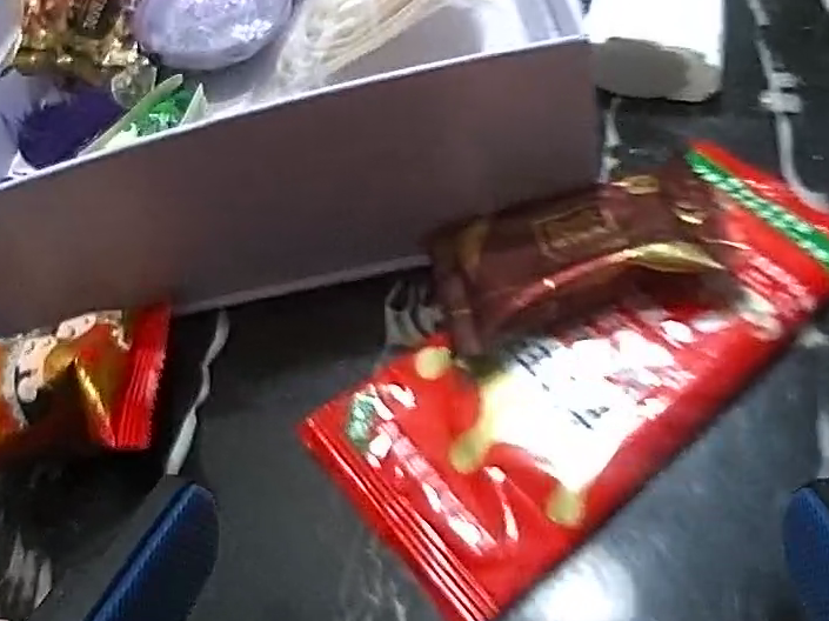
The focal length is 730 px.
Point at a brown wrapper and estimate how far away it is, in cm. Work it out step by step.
Position in the image: (513, 273)
Edges: (439, 300), (717, 208)
Size in the image = √((717 - 439)² + (300 - 208)²) = 293 px
True size ≈ 6.7 cm
Depth = focal length × true size / size in the image = 730 × 6.7 / 293 = 16.7 cm
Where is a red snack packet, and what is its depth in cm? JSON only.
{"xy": [75, 385], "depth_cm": 14.3}
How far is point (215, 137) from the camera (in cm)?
14.7
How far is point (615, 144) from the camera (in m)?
0.208
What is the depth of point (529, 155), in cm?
16.6
